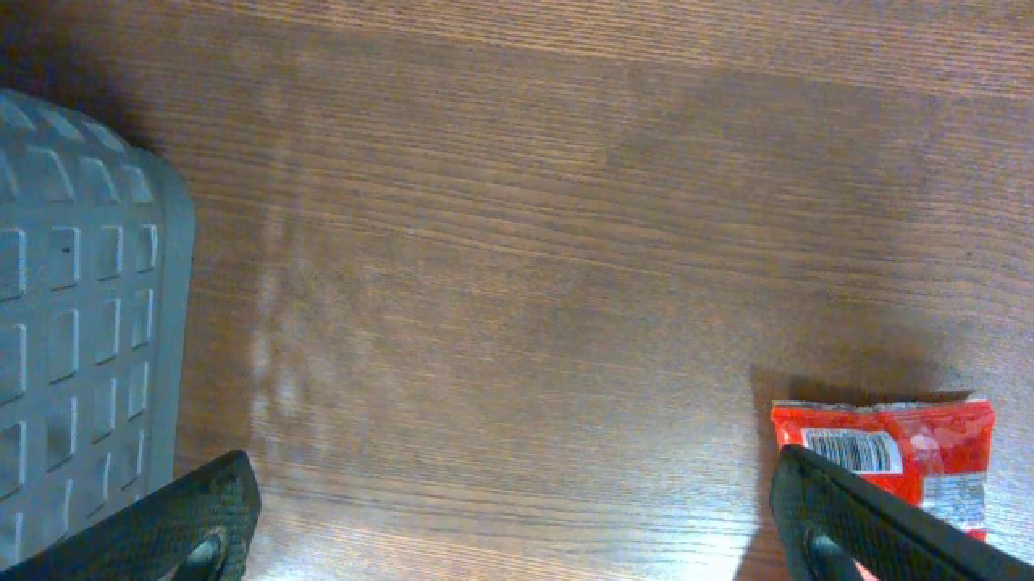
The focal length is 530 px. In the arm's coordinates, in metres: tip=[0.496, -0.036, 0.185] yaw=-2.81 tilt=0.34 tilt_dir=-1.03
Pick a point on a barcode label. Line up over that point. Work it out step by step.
Barcode label: pixel (863, 451)
Where the gripper would land: (541, 309)
Offset right in the image ≈ 0.159 m
Offset up in the image ≈ -0.062 m
Image right, in the arm's axes = (cos(yaw), sin(yaw)) = (cos(-2.81), sin(-2.81)) = (-0.946, -0.326)
Image up, in the arm's axes = (-sin(yaw), cos(yaw)) = (0.326, -0.946)
Move = offset right × image right + offset up × image up = 0.159 × (-0.946, -0.326) + (-0.062) × (0.326, -0.946) = (-0.171, 0.007) m
Target = tip + move = (0.496, -0.036) + (-0.171, 0.007) = (0.325, -0.029) m
Distance to move = √((-0.171)² + 0.007²) = 0.171 m
Lined up before moving (within 0.02 m)? 0.171 ≥ 0.02, so no
